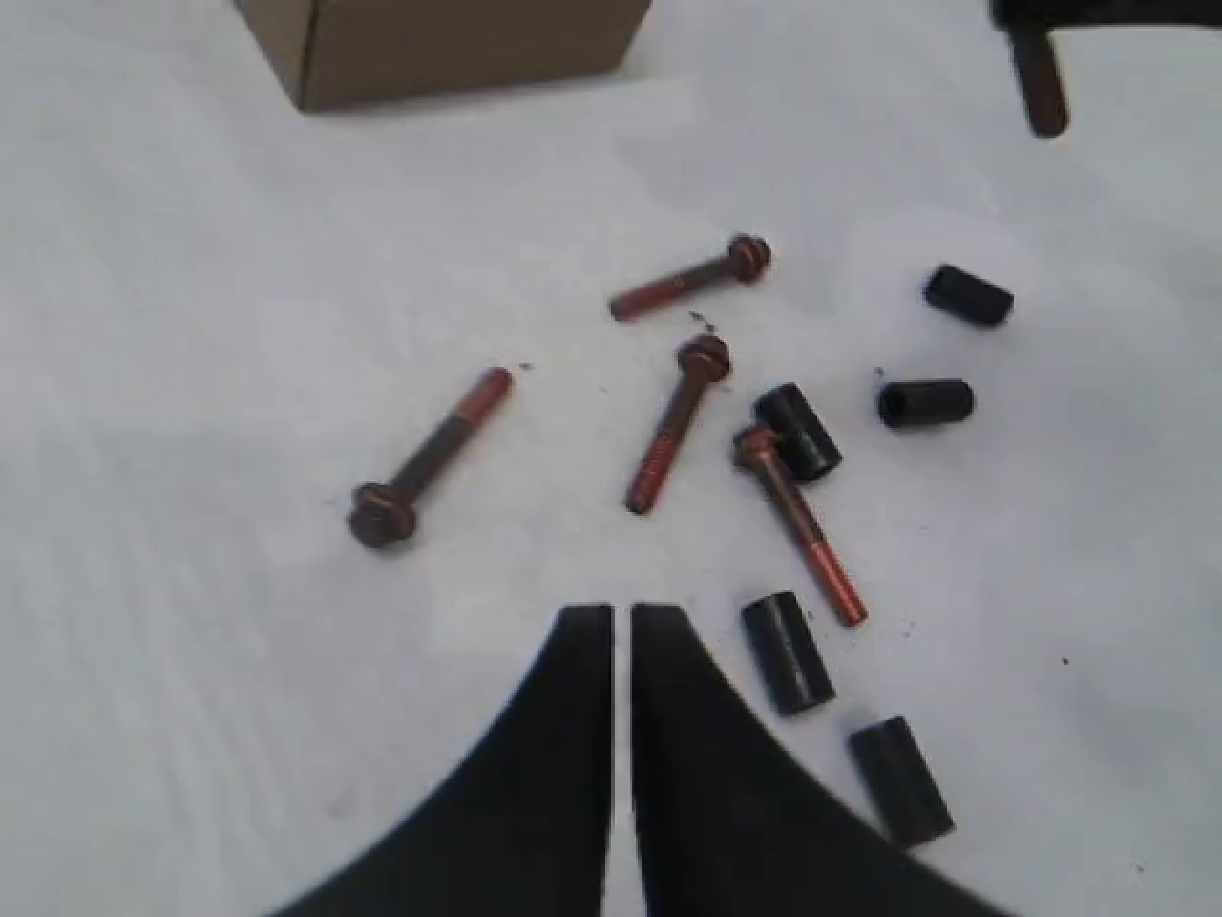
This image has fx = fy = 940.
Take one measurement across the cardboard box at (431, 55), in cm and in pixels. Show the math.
Actual size ≈ 14.8 cm
Opposite edges: (266, 55), (625, 55)
Size in pixels = 625 − 266 = 359 px
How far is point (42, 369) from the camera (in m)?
0.259
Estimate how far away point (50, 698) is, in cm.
21.9
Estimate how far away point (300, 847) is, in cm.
22.1
